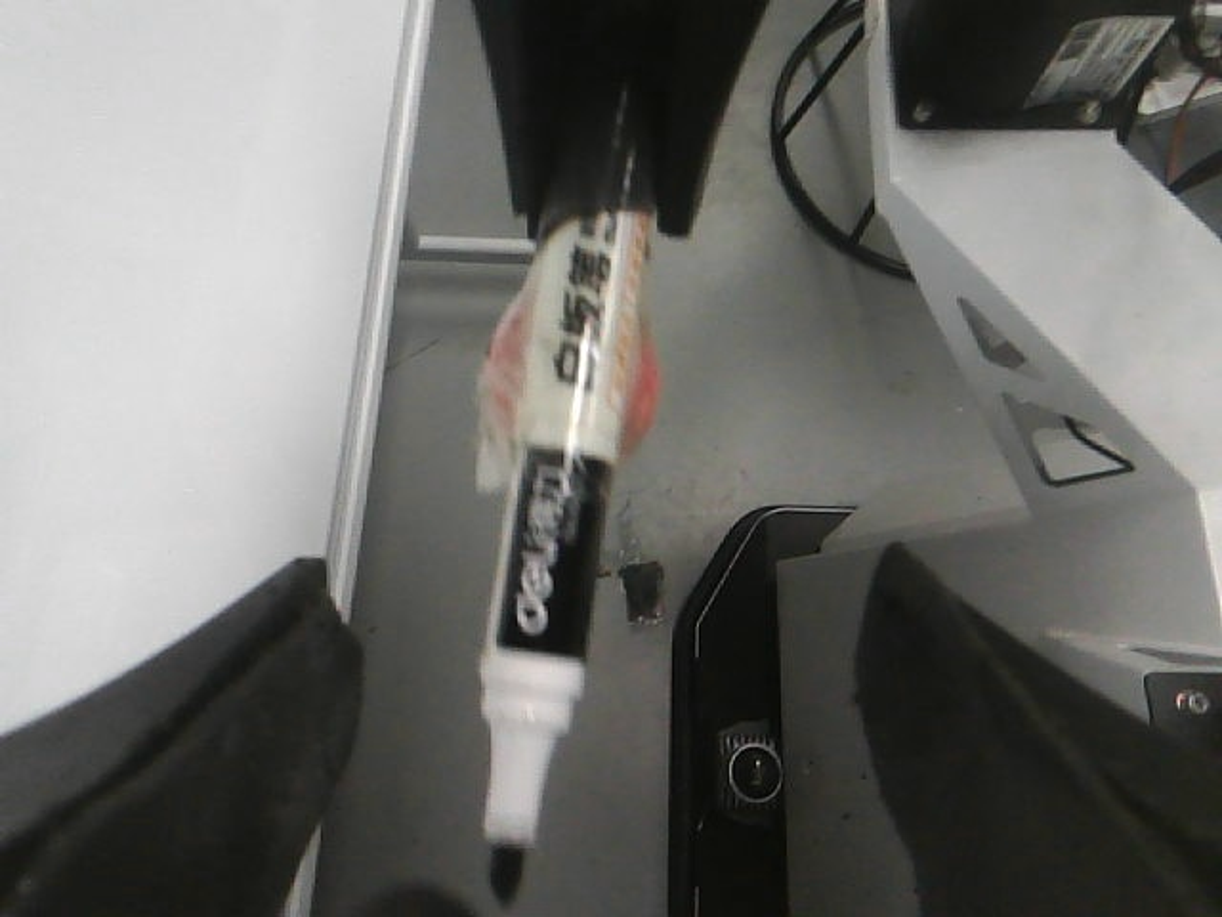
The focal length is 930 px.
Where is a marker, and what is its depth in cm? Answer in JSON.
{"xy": [583, 342], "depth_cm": 12.7}
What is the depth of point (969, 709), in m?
0.086
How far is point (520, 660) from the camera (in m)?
0.102
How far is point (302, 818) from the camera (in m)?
0.097
